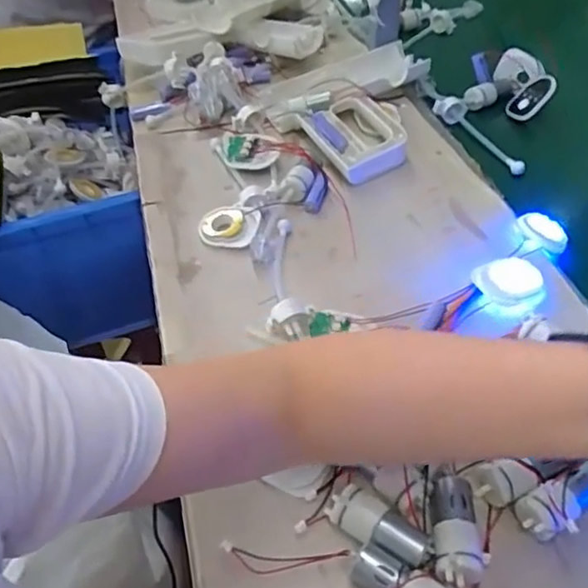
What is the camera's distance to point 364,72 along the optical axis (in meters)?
0.764

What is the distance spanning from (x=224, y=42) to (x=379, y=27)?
20.2cm

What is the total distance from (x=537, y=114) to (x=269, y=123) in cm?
31.2

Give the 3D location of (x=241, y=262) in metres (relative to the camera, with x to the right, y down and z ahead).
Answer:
(-0.047, -0.028, 0.580)

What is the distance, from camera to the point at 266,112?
0.741m

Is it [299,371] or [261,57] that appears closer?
[299,371]

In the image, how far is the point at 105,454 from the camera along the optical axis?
0.866ft

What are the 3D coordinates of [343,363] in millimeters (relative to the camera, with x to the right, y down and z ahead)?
(27, 38, 356)

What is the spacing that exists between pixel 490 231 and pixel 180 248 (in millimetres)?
293

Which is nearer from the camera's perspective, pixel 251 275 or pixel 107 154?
pixel 251 275

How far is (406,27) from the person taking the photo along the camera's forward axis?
3.063ft

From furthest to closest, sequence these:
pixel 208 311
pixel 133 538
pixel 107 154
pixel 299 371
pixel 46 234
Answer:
pixel 107 154 → pixel 46 234 → pixel 133 538 → pixel 208 311 → pixel 299 371

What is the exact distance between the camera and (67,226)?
0.748 m

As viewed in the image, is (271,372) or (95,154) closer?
(271,372)

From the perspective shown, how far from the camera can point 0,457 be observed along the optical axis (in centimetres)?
23.0

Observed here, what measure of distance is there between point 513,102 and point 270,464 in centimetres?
58.6

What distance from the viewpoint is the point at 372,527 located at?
0.388m

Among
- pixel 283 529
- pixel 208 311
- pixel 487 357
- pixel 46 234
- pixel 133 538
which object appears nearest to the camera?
pixel 487 357

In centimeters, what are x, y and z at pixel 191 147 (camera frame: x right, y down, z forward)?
(-11.9, -17.0, 73.6)

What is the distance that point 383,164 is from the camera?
67.4cm

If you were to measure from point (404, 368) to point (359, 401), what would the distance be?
0.031m

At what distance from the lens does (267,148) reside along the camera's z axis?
0.679 m

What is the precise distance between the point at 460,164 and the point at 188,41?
1.321ft
